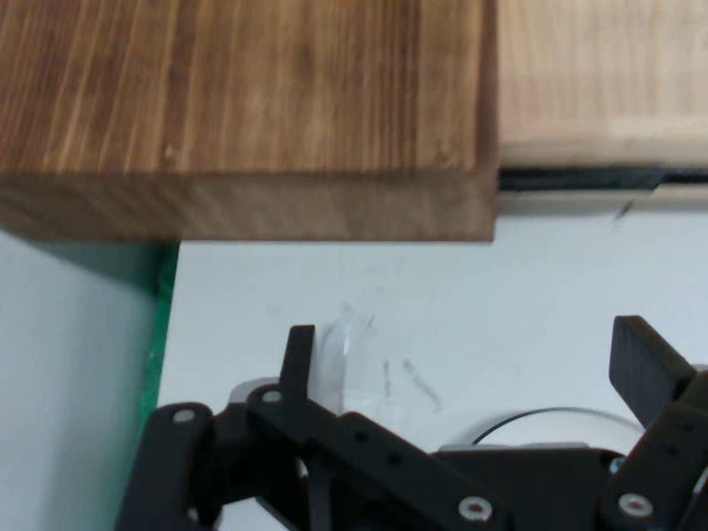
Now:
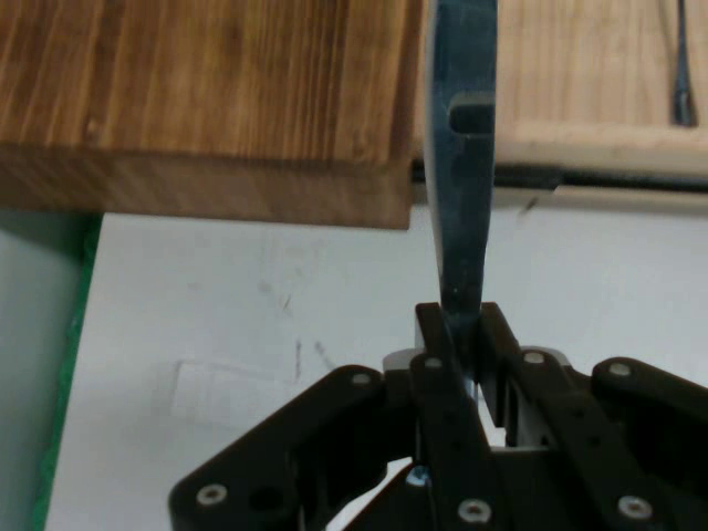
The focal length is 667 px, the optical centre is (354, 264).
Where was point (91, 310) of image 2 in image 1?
[171, 340]
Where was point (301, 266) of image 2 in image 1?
[380, 285]
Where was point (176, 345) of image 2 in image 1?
[257, 373]
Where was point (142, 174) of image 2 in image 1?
[219, 198]
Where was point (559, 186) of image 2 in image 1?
[659, 185]
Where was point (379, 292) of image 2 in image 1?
[465, 309]
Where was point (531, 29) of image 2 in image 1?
[610, 26]
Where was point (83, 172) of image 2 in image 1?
[161, 200]
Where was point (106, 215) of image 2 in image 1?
[183, 243]
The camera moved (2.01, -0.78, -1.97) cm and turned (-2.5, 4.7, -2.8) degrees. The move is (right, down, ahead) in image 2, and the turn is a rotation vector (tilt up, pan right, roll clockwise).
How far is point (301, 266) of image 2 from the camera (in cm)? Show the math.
Match in image 1: (380, 285)
Lens distortion: small
Corrected for the turn = (380, 285) rotated by (2.5, -4.7, 2.8) degrees = (325, 256)
Shift in x = 325 − 301 = 24 px
Pixels from centre = 325 − 354 = -29 px
Depth = (focal length × move right − pixels from centre × move ahead) / shift = (667 × 2.01 − (-29) × (-1.97)) / 24 = (1340.67 − 57.13) / 24 = 1283.54 / 24 = 53.5 cm
